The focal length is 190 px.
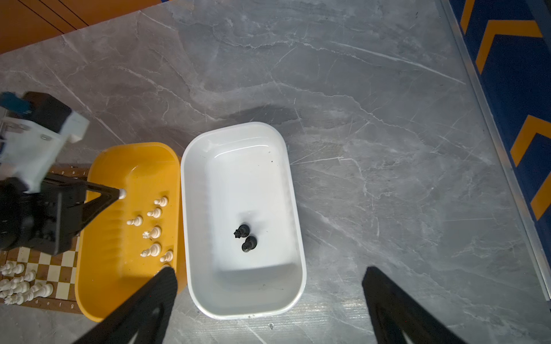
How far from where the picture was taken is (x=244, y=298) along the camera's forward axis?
0.285 meters

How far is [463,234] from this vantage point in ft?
0.926

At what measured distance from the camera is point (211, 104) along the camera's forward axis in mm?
380

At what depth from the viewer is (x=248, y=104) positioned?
0.368 m

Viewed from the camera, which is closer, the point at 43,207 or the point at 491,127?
the point at 43,207

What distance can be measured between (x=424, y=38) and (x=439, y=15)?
4.9cm

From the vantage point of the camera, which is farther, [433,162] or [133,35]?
[133,35]

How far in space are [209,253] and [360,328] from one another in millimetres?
252

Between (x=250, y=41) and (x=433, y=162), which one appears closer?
(x=433, y=162)

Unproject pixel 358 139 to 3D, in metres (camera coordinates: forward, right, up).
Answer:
(0.327, 0.152, 0.042)

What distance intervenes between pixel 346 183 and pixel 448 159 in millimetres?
158

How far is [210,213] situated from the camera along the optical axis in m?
0.336

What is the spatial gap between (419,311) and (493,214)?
0.351 meters

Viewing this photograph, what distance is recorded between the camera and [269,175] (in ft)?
1.107

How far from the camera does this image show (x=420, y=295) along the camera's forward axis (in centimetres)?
27.8

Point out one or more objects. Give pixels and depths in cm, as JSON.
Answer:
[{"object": "white tub", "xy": [238, 126], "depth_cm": 29.1}]

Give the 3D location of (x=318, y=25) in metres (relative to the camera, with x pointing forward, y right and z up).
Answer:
(0.374, 0.097, 0.254)

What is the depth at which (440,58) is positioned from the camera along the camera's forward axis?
329mm
